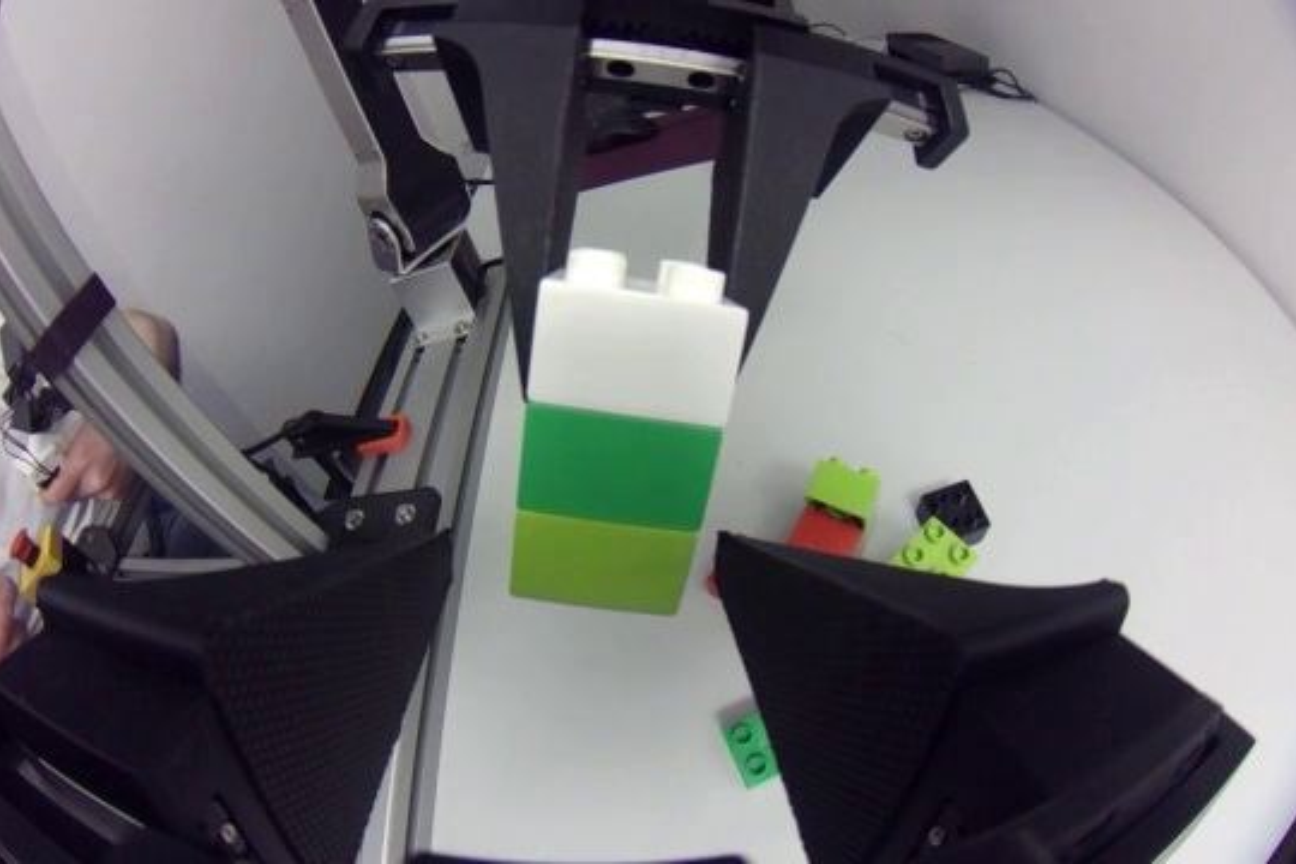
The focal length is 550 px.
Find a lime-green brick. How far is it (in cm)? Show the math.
Pixel: (610, 560)
Edges: (512, 553), (688, 575)
Size in the image = sqrt((688 - 512)^2 + (575 - 553)^2) = 177 px
True size ≈ 3.1 cm
Depth = focal length * true size / size in the image = 550 * 3.1 / 177 = 9.6 cm
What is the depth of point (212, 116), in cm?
110.2
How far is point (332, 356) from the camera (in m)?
1.624
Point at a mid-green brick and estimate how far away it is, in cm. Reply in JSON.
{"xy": [613, 464], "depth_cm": 8.6}
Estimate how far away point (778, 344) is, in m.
0.381
